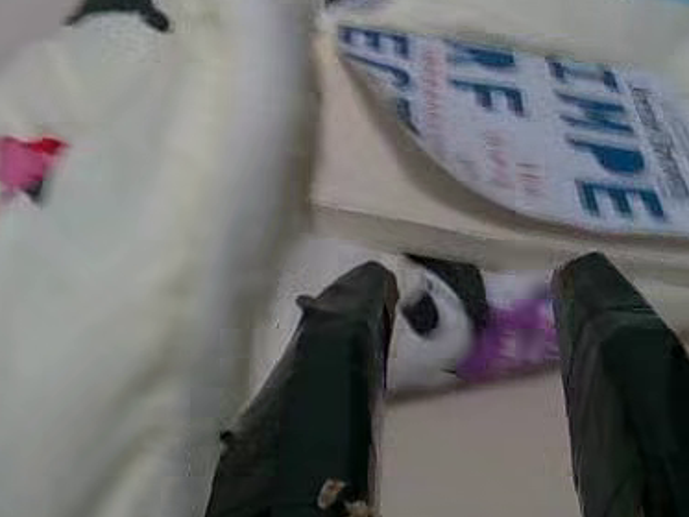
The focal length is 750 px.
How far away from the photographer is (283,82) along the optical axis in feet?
1.017

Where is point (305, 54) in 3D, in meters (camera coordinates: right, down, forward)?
(-0.017, -0.093, 0.335)

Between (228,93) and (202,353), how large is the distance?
0.104 metres

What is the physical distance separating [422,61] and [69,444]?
0.246 m

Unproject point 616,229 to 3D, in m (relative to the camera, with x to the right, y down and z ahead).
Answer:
(0.125, -0.013, 0.336)

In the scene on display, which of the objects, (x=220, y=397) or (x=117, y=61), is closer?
(x=220, y=397)

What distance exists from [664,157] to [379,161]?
0.484ft

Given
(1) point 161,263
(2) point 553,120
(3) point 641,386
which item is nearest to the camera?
(3) point 641,386

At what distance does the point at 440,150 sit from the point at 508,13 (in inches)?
5.03

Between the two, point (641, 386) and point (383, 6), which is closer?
point (641, 386)

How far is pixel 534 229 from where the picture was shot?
34.1cm

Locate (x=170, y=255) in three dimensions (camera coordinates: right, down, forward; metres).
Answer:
(-0.062, -0.002, 0.276)

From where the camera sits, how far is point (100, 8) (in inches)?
19.83

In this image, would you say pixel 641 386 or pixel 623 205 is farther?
pixel 623 205

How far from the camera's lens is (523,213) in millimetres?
334

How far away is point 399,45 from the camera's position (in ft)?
1.300

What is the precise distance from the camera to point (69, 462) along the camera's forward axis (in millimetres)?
276

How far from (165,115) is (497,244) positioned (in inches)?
6.16

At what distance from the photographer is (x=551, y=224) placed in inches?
13.38

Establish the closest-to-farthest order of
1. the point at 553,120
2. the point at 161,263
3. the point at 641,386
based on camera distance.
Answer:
the point at 641,386 < the point at 161,263 < the point at 553,120

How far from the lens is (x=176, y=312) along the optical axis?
0.273 metres

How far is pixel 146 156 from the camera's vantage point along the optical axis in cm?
30.2

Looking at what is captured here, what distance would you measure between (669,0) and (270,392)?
41.7 cm
